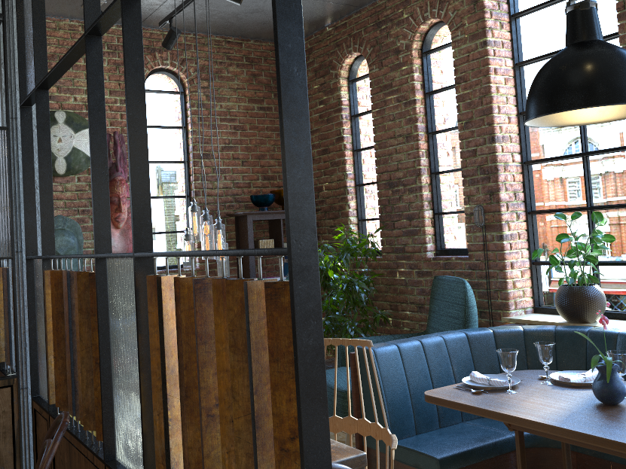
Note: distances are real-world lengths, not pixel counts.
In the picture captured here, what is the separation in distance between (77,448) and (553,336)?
276cm

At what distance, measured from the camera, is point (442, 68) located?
16.5 feet

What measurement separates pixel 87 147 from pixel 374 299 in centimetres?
266

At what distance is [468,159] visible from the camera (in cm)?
470

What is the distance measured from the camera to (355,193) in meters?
5.91

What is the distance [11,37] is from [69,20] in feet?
5.95

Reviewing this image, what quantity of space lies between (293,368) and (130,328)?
0.82m

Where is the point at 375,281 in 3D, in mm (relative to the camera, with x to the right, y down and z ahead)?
(488, 369, 5281)

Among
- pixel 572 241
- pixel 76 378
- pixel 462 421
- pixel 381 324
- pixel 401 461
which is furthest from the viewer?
pixel 381 324

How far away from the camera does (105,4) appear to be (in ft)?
16.3

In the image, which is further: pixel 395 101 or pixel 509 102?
pixel 395 101

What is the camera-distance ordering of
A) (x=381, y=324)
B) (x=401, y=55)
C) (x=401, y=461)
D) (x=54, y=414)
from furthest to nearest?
(x=381, y=324), (x=401, y=55), (x=401, y=461), (x=54, y=414)

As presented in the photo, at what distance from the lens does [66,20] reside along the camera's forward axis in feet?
17.0

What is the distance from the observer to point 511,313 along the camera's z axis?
177 inches

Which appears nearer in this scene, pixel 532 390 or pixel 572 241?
pixel 532 390

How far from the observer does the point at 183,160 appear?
5854mm

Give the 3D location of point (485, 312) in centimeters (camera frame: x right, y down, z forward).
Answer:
(117, 53, 465)

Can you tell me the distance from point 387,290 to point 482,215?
3.93ft

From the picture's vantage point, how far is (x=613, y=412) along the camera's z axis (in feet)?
9.13

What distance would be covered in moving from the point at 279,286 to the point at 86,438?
54.2 inches

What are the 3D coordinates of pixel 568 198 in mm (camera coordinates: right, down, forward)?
(1645, -238, 4404)

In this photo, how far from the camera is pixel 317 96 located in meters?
6.13

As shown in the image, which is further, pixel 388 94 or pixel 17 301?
pixel 388 94
